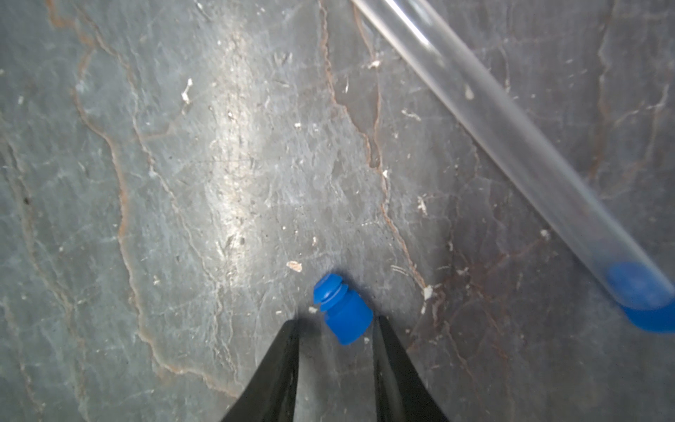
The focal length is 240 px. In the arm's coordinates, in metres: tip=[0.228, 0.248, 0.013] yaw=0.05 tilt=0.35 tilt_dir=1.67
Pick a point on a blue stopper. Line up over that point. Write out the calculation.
Blue stopper: at (348, 317)
Where the gripper would land: (333, 339)
Offset right in the picture ≈ 0.006 m
Offset up in the picture ≈ 0.012 m
Picture right, in the arm's axes = (cos(yaw), sin(yaw)) = (cos(0.05), sin(0.05)) = (0.999, 0.050)
Picture up, in the arm's axes = (-sin(yaw), cos(yaw)) = (-0.050, 0.999)
Move = offset right × picture right + offset up × picture up = 0.006 × (0.999, 0.050) + 0.012 × (-0.050, 0.999) = (0.005, 0.012) m
Goal = tip + move = (0.228, 0.248) + (0.005, 0.012) = (0.233, 0.260) m
Distance to move = √(0.005² + 0.012²) = 0.013 m
Lined up before the move (within 0.02 m)? 0.013 < 0.02, so yes
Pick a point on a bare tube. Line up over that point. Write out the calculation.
Bare tube: at (406, 21)
Where the gripper would land: (333, 339)
Offset right in the picture ≈ 0.025 m
Offset up in the picture ≈ 0.112 m
Picture right, in the arm's axes = (cos(yaw), sin(yaw)) = (cos(0.05), sin(0.05)) = (0.999, 0.050)
Picture up, in the arm's axes = (-sin(yaw), cos(yaw)) = (-0.050, 0.999)
Move = offset right × picture right + offset up × picture up = 0.025 × (0.999, 0.050) + 0.112 × (-0.050, 0.999) = (0.019, 0.113) m
Goal = tip + move = (0.228, 0.248) + (0.019, 0.113) = (0.247, 0.361) m
Distance to move = √(0.019² + 0.113²) = 0.115 m
Lined up before the move (within 0.02 m)? 0.115 ≥ 0.02, so no
